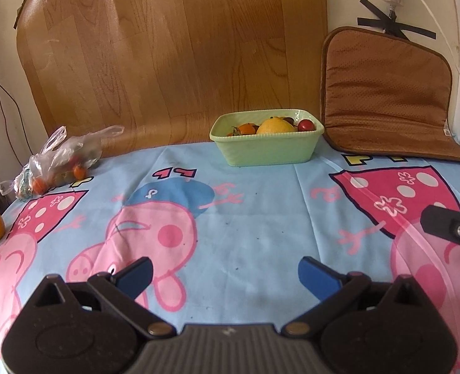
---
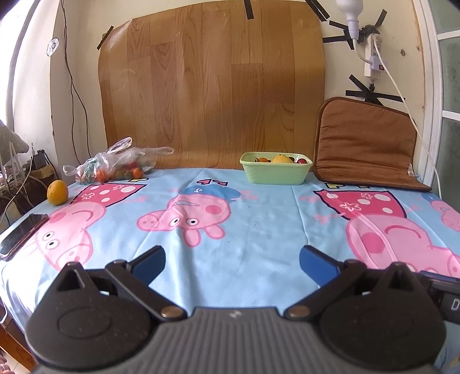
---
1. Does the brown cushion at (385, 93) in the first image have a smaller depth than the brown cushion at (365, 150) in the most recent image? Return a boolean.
true
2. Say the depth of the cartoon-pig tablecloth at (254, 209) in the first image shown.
26.2 cm
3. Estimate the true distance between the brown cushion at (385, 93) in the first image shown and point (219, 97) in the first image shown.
36.8 cm
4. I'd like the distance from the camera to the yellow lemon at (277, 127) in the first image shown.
32.7 cm
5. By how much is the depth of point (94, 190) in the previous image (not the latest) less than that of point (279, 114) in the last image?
22.5 cm
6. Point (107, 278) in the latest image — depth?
7.7 cm
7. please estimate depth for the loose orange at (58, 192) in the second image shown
39.1 cm
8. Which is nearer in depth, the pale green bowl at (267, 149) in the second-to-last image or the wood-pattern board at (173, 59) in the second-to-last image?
the pale green bowl
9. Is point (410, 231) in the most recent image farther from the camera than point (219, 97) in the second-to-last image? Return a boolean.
false
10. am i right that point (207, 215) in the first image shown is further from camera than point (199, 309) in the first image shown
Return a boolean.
true
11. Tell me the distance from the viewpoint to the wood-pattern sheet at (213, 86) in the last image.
56.9 cm
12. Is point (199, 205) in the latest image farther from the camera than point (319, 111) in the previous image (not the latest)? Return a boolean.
false
